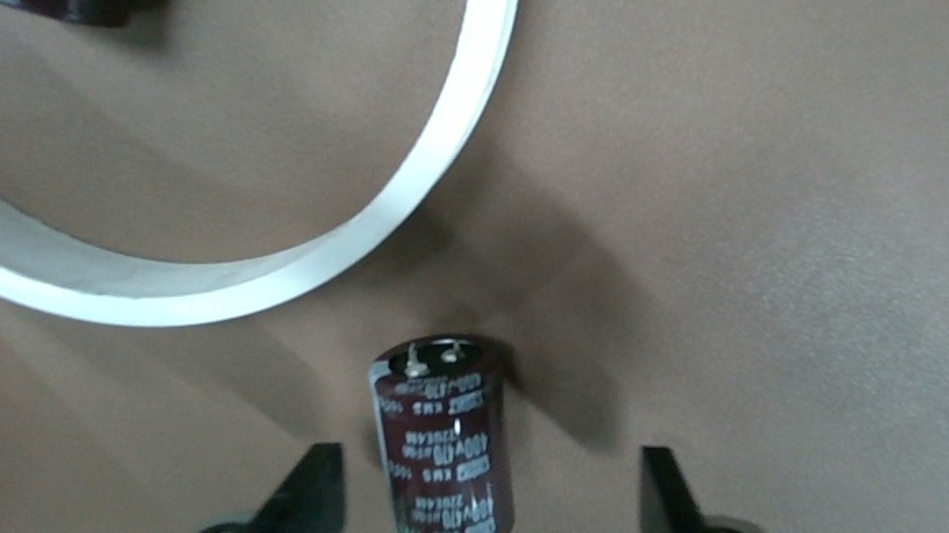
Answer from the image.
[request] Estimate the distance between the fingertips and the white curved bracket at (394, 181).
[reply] 8.7 centimetres
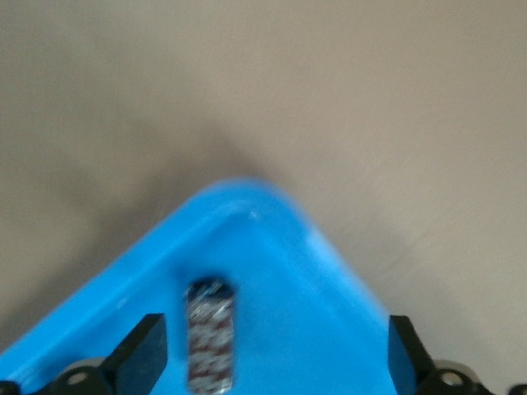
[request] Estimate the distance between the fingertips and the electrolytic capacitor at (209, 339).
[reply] 7.3 centimetres
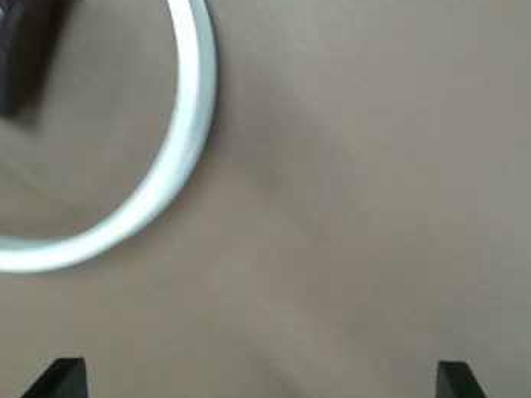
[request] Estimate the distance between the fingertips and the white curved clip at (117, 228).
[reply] 10.0 centimetres
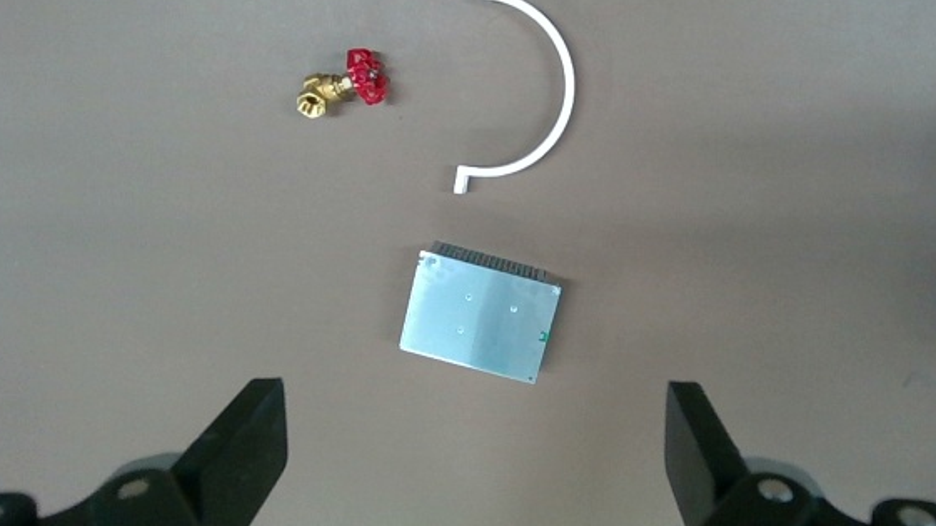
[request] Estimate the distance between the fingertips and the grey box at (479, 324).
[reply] 43.1 centimetres
